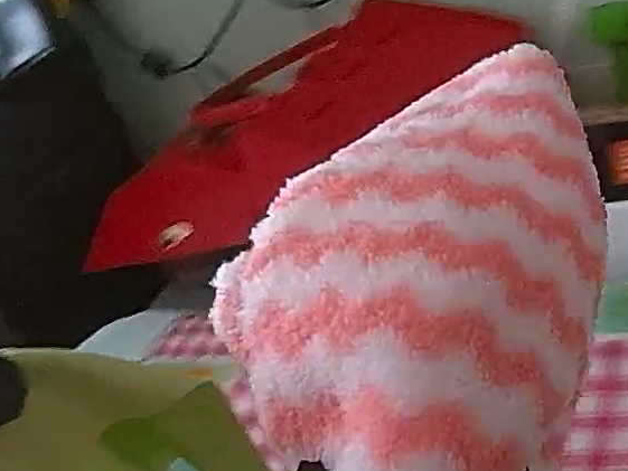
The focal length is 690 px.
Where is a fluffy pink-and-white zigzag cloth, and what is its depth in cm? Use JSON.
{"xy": [406, 311], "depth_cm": 11.1}
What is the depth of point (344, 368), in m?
0.111
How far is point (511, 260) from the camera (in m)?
0.122
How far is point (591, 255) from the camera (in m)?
0.136
